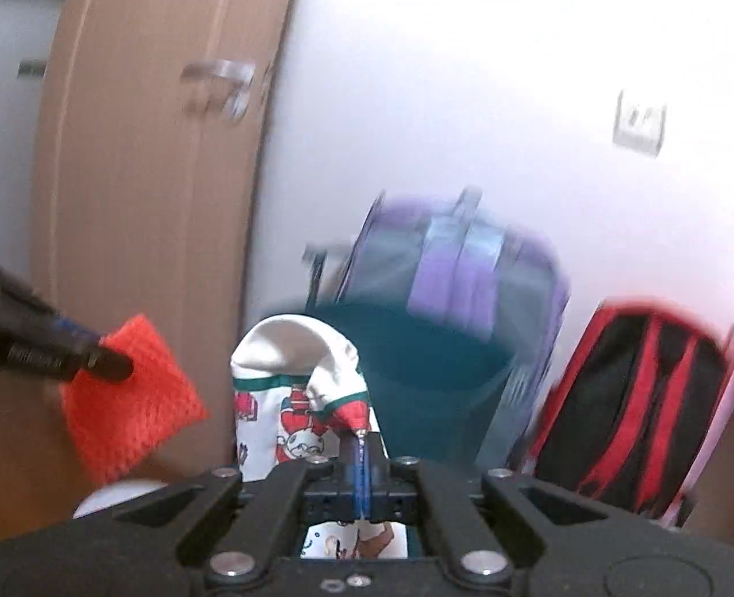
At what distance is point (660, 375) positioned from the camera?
52.4 centimetres

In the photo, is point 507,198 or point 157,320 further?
point 157,320

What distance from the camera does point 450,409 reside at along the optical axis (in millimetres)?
287

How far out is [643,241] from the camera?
58.3cm

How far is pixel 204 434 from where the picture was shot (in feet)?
3.242

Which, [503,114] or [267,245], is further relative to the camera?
[267,245]

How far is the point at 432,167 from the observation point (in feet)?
2.419

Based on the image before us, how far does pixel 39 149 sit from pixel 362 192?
97.8cm

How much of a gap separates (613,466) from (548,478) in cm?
10.8

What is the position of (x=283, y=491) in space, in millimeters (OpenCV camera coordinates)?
(-17, 39, 79)

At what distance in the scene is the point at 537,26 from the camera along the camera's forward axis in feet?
1.949

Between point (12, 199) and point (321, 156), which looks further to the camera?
point (12, 199)

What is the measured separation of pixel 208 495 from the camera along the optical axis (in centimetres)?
7.3

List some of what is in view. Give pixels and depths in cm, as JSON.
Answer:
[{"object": "printed paper cup", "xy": [287, 402], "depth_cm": 15.5}]

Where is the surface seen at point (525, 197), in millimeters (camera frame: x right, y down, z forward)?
(264, -173, 670)

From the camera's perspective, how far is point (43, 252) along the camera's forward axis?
3.277ft

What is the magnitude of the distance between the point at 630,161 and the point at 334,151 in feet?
1.810

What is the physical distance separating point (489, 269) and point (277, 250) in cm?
53.5
